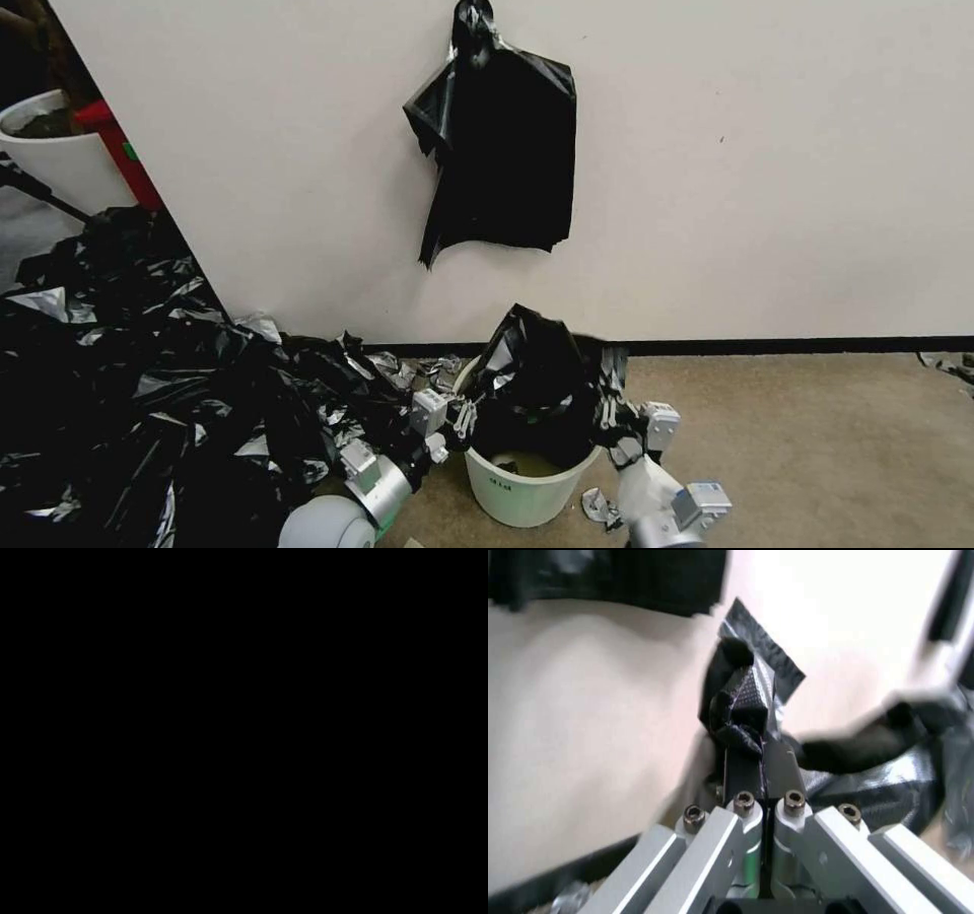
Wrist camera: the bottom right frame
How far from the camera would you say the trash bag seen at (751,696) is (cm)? Close to 13.5 cm.
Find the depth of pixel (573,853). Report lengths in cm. Estimated at 41.8 cm.
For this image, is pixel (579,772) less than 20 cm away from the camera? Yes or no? No.
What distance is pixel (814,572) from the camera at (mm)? 575 mm.
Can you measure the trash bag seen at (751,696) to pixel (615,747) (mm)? Around 343 mm.
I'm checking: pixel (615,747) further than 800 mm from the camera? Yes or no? No.
